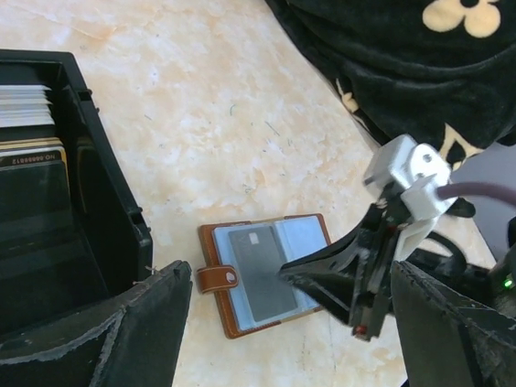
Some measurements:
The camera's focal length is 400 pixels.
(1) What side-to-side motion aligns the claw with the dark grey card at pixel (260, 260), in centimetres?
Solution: 2.8 cm left
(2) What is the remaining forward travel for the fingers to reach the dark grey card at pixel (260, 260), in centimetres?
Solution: 13.2 cm
